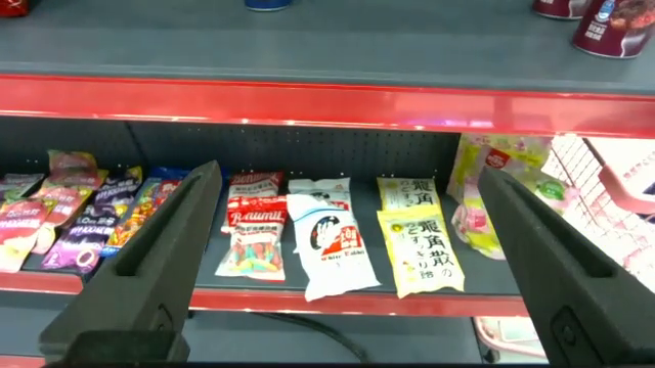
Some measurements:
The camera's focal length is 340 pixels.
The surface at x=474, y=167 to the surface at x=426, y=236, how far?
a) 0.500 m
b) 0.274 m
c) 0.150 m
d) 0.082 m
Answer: c) 0.150 m
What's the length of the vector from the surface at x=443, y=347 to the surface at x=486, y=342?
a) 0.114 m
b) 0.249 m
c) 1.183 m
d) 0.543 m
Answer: a) 0.114 m
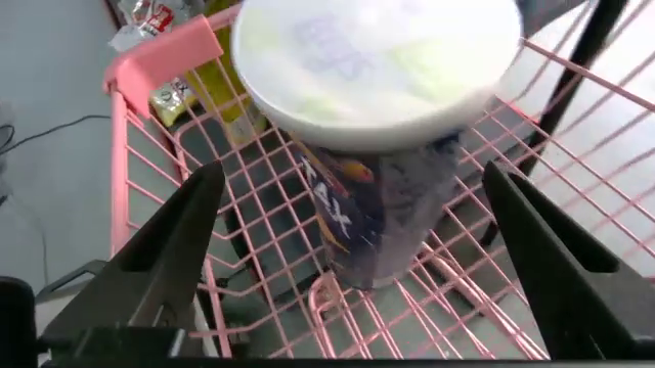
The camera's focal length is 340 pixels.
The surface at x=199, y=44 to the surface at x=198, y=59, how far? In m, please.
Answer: 0.011 m
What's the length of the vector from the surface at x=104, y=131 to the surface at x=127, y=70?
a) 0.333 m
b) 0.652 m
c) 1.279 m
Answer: c) 1.279 m
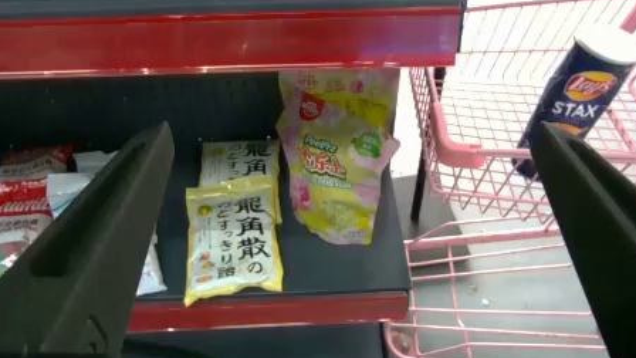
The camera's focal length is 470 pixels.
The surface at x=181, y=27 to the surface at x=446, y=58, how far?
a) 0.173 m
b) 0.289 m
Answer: a) 0.173 m
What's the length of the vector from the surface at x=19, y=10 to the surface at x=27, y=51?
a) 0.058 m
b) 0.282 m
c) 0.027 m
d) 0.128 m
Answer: c) 0.027 m
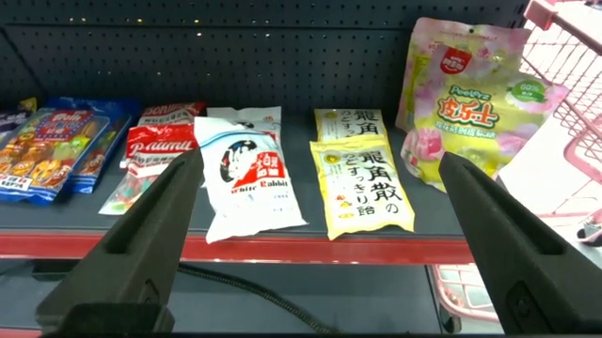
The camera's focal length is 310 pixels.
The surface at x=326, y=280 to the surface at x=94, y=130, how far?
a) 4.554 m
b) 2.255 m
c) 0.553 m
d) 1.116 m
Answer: c) 0.553 m
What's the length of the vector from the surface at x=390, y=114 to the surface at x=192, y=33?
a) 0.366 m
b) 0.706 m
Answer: a) 0.366 m
